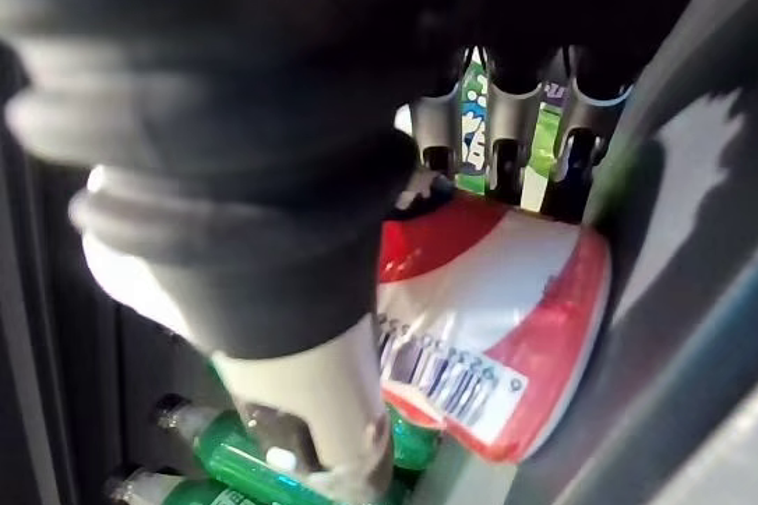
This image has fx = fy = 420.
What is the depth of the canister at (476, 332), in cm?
9.2
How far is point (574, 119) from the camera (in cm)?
12.3
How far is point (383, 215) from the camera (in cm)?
6.3
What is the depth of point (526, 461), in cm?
9.8
